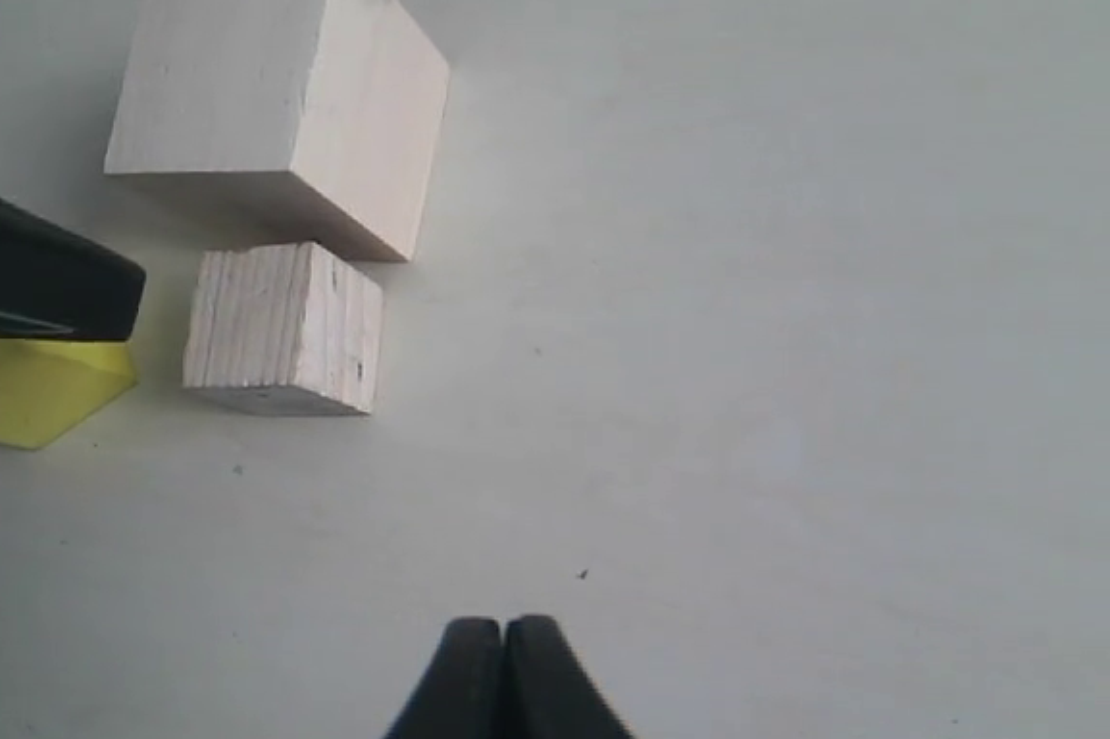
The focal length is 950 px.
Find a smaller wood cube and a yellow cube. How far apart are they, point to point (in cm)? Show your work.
Smaller wood cube: at (287, 322), depth ≈ 31.0 cm
Yellow cube: at (14, 393), depth ≈ 37.3 cm
Offset across the image ≈ 12.1 cm
Depth offset = 37.3 − 31.0 = 6.3 cm
Distance = √(offset across the image² + depth offset²) = √(12.1² + 6.3²) = 13.6 cm
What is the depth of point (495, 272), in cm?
34.0
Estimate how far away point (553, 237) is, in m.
0.334
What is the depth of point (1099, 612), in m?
0.248
